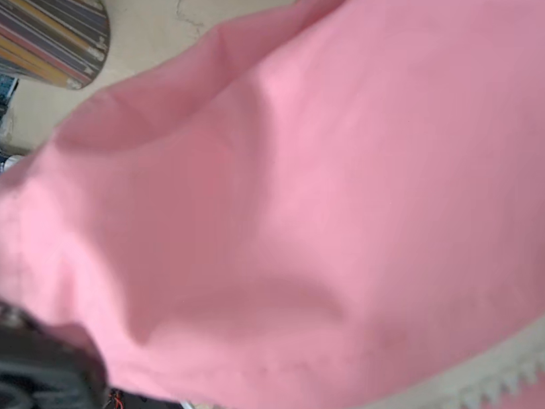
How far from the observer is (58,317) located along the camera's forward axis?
8.6cm

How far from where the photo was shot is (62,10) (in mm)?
352

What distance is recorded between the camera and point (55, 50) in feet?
1.162

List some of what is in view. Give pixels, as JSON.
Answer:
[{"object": "white zipper", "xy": [483, 391]}]

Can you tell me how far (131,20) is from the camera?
0.378 metres

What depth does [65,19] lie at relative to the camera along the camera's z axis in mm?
353

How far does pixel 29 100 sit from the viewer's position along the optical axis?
443 millimetres

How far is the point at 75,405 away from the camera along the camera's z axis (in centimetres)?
8.8

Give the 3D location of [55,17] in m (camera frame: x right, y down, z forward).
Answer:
(-0.172, -0.139, 0.346)

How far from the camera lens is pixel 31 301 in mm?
86
